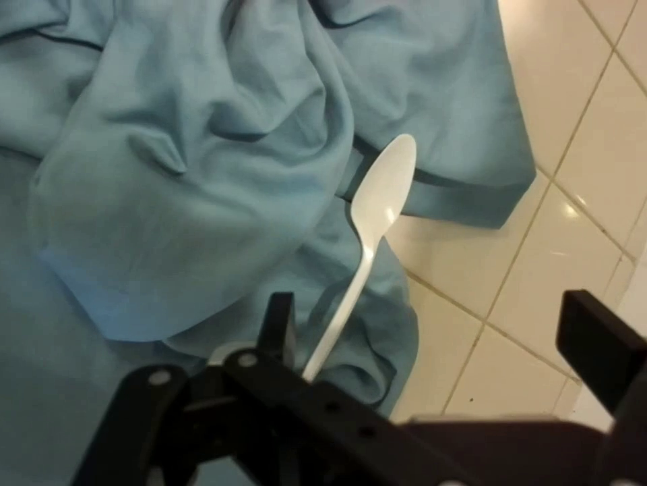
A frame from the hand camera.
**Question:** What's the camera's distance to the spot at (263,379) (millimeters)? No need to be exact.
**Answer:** 108

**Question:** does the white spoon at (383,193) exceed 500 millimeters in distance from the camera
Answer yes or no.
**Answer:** No

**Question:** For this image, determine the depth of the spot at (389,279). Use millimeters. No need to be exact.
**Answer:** 245

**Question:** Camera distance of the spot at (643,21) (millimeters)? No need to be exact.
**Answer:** 370

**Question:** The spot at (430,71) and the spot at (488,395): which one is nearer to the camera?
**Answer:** spot at (430,71)

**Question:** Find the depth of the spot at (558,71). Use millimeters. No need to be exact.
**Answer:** 335

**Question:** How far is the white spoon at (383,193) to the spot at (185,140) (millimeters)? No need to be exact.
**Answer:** 93

